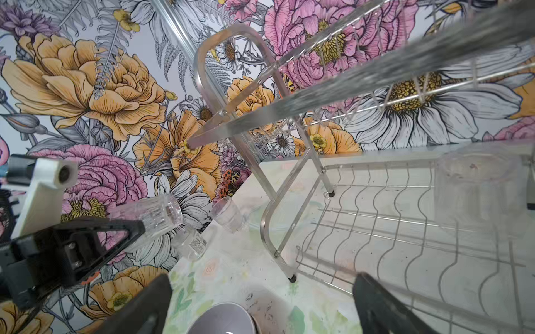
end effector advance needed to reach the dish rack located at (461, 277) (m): 0.110
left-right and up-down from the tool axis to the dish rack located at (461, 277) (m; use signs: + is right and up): (+0.281, -0.147)
